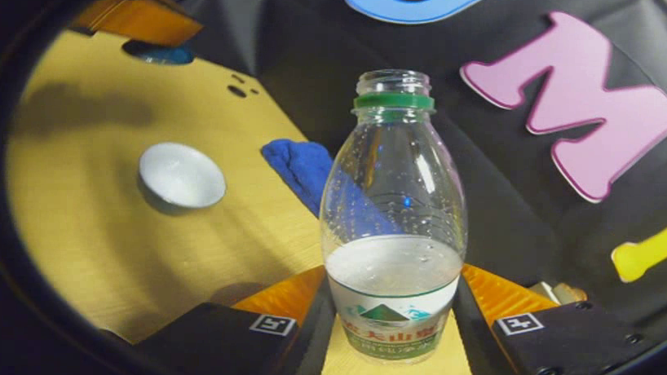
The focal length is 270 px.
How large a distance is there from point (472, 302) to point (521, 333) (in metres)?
0.036

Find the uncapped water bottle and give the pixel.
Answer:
(393, 213)

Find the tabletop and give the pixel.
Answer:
(116, 253)

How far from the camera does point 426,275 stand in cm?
9.6

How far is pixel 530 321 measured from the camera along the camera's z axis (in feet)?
0.201

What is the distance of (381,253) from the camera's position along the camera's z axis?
0.319ft

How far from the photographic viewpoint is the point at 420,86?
0.099 metres

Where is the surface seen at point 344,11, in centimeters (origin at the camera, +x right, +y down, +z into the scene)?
(0.1, -47.0, 50.7)

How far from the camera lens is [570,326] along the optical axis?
0.050m

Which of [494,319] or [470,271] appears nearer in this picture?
[494,319]

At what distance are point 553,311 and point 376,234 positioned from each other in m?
0.077

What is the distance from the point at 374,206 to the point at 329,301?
5.9 cm

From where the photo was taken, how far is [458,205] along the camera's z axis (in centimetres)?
10.0

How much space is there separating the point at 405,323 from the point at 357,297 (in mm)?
26

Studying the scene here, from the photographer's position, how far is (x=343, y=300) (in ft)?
0.360

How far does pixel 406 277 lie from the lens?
96mm

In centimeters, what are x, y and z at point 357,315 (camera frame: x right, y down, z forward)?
(0.8, 6.4, 10.7)

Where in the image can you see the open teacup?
[182, 175]
